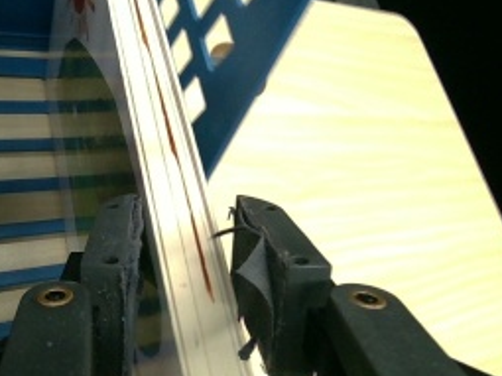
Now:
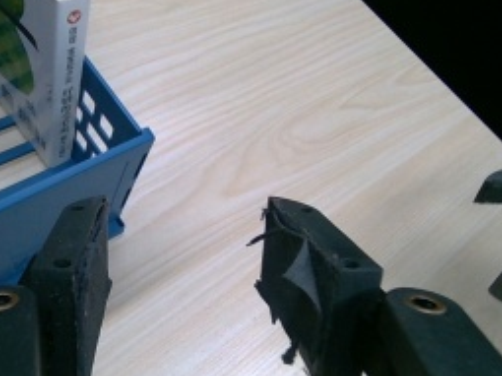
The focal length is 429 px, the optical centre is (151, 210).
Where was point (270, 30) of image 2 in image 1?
[406, 257]
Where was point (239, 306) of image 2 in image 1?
out of view
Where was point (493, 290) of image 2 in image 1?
out of view
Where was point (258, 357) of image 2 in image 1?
out of view
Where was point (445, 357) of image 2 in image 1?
on the gripper
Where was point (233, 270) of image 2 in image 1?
out of view
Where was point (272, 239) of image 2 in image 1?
on the gripper
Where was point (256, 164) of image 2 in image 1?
out of view
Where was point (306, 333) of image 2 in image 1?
on the gripper
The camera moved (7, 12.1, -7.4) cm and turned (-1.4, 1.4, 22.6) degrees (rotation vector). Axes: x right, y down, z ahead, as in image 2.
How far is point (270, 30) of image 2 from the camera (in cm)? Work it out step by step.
Match in image 1: (406, 257)
Lens distortion: small
With the camera's turn undone = (406, 257) rotated by (1.4, -1.4, -22.6) degrees = (389, 148)
Parallax in x = 389 - 270 = 119 px
Pixels from centre = 389 - 151 = 238 px
Depth = (focal length * move right - pixels from centre * move ahead) / parallax = (429 * 7 - 238 * (-7.4)) / 119 = (3003 - (-1761.2)) / 119 = 4764.2 / 119 = 40.0 cm
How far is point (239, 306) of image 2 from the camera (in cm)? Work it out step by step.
Match in image 1: out of view, so can't triangulate
Depth by eye ≈ 27.1 cm
